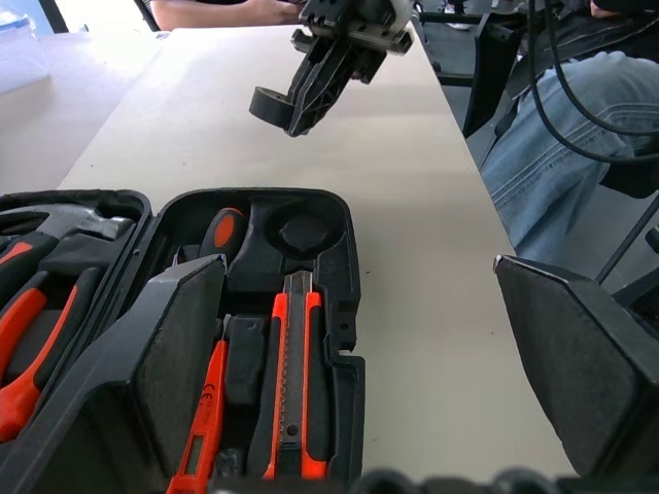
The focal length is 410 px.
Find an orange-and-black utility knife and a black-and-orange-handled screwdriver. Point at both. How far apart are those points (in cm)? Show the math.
Orange-and-black utility knife: pixel (291, 442), depth ~ 18.5 cm
Black-and-orange-handled screwdriver: pixel (224, 234), depth ~ 27.7 cm
Difference in the image plane ~ 11.3 cm
Depth difference = 27.7 - 18.5 = 9.2 cm
Total distance = sqrt(difference in the image plane**2 + depth difference**2) = sqrt(11.3**2 + 9.2**2) = 14.6 cm
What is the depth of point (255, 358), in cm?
21.6
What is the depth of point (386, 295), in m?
0.270
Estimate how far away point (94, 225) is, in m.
0.298
